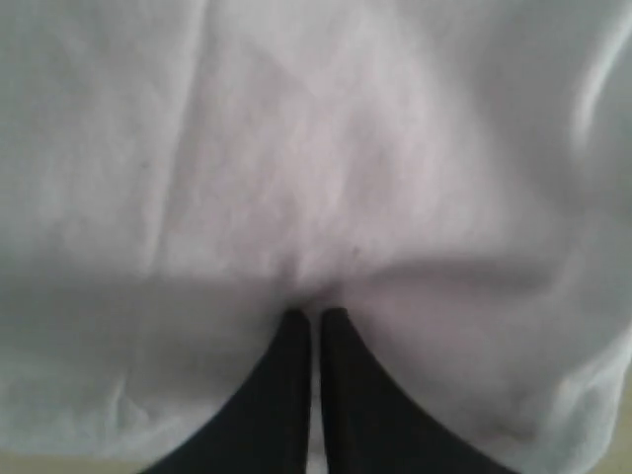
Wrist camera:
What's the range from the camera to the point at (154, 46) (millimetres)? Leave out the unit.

93

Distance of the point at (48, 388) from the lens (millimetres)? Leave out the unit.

113

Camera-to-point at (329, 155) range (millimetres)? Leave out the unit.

106

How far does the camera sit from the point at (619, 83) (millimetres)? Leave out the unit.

111

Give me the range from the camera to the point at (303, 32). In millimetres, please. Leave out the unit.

97

